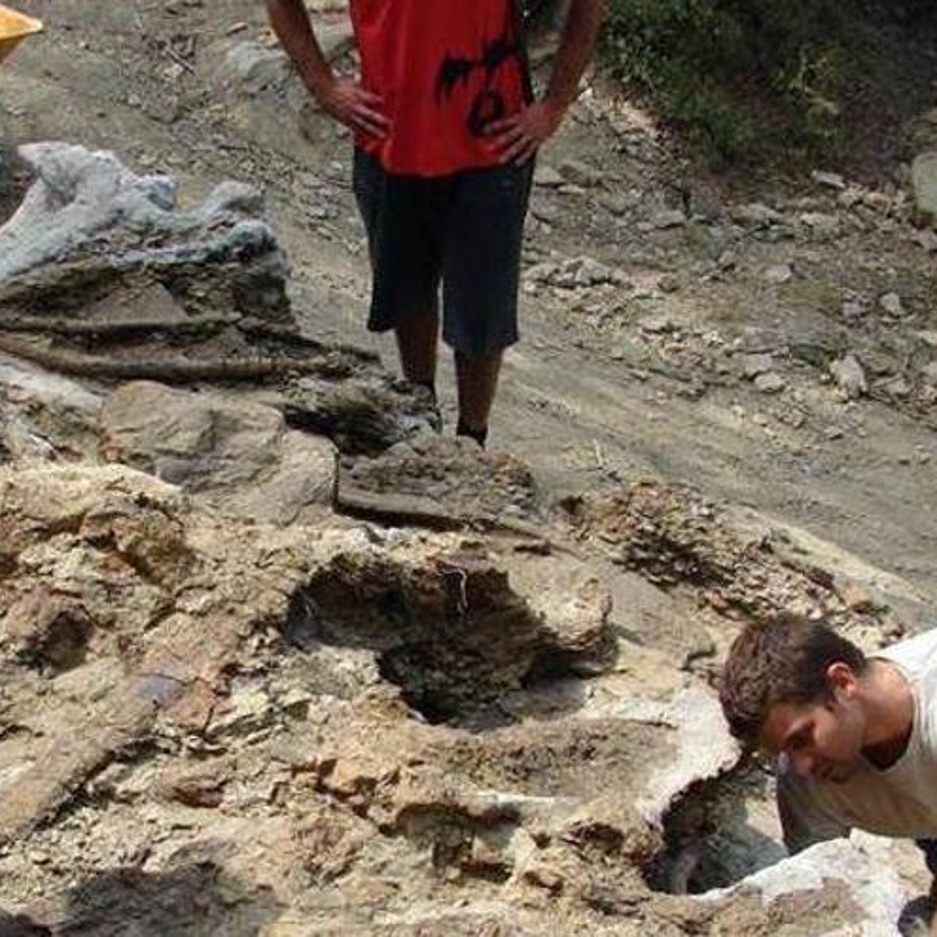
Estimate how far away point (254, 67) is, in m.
9.05
